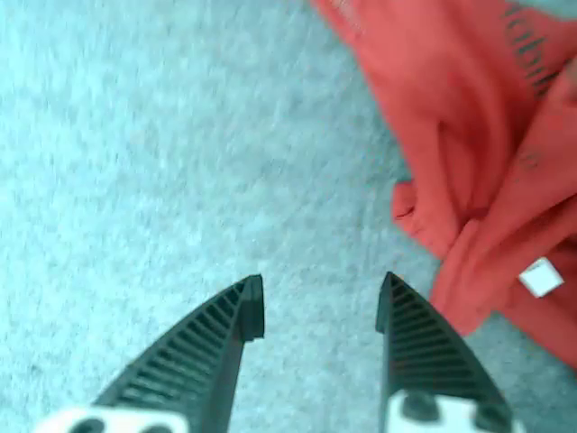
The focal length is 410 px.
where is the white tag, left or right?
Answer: right
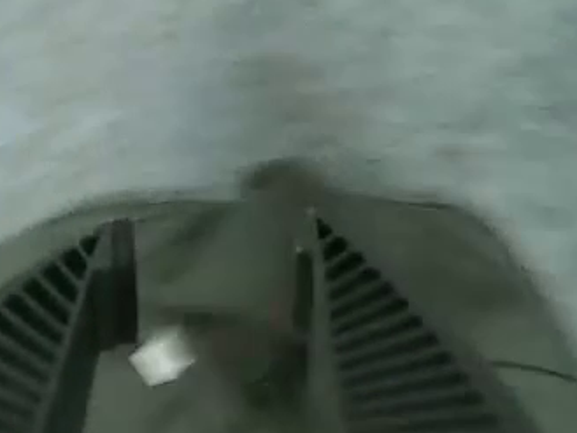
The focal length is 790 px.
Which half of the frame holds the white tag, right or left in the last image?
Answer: left
